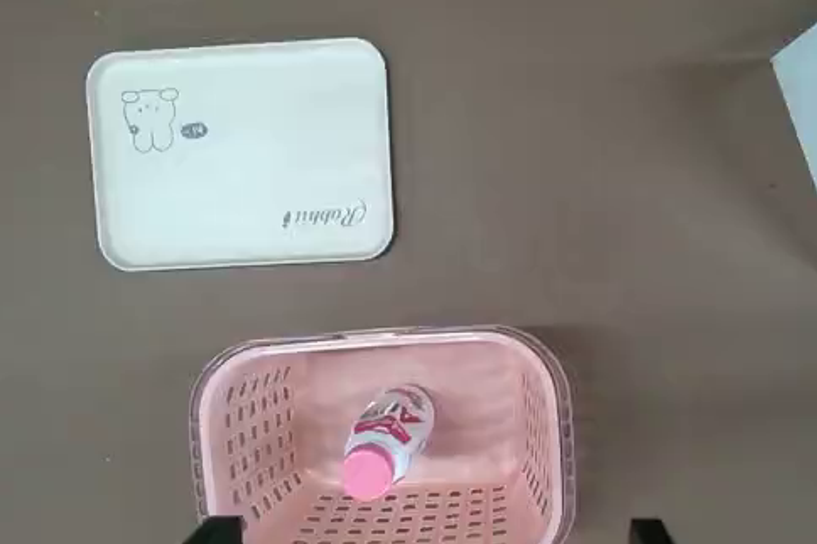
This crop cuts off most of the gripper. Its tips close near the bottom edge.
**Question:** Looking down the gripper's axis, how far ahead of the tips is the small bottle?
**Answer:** 35.4 cm in the pointing direction.

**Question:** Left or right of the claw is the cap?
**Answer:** Should be left.

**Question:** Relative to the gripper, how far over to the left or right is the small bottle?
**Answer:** Around 6.4 cm left.

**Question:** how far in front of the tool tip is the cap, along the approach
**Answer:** Close to 31.0 cm.

